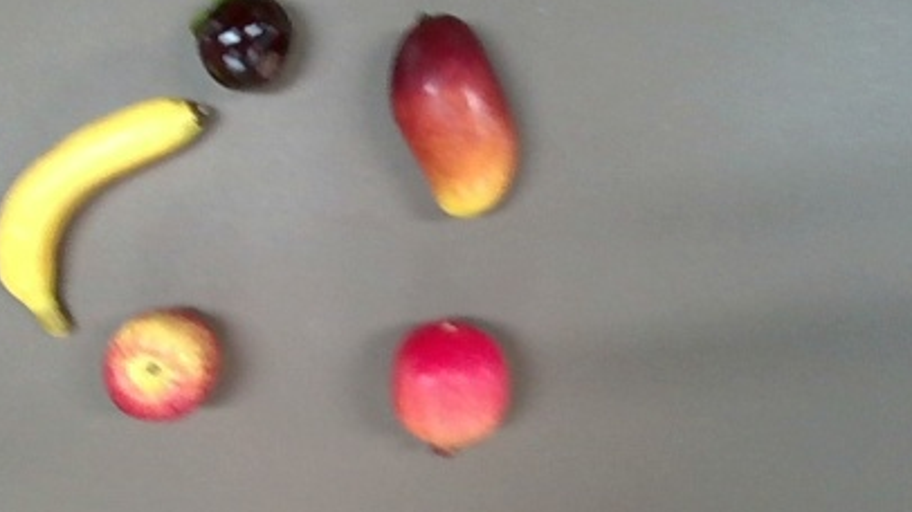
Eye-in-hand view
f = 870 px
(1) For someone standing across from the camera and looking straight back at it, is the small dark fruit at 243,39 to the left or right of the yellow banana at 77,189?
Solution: left
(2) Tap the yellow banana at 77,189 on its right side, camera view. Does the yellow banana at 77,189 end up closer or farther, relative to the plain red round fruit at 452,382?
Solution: farther
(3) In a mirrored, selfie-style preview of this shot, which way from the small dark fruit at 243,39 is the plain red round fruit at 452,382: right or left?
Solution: left
